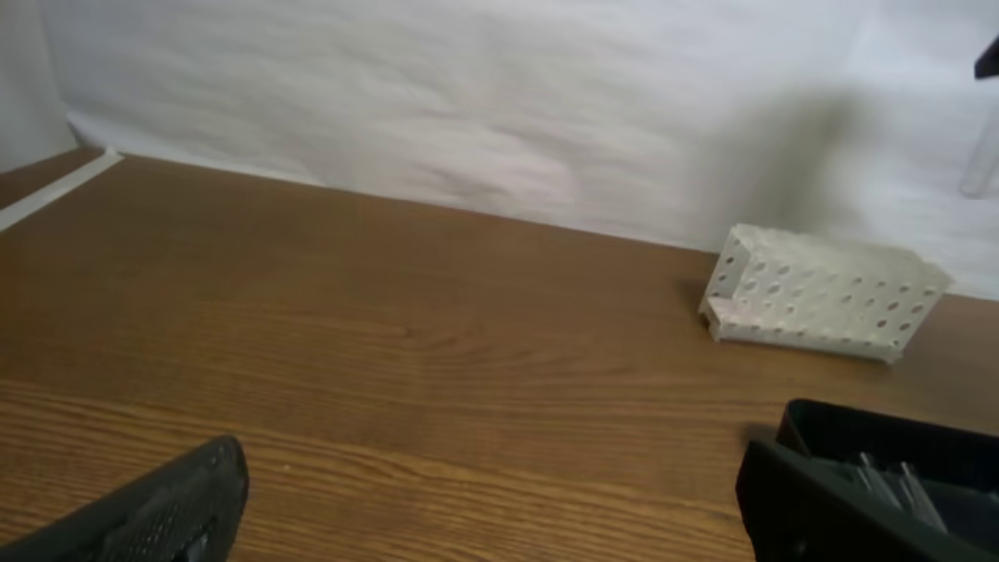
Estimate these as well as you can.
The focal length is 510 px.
Prompt: What's the left-right separation from the fingertips to the white rack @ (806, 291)?
Response: Roughly 26.8 cm right for the white rack.

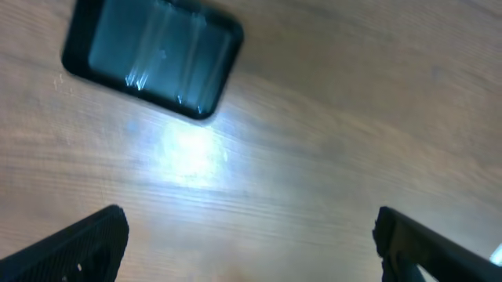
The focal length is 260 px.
Prompt: What's the left-right separation from the fingertips to the black tray @ (150, 47)?
Response: Roughly 14.4 cm left for the black tray @ (150, 47).

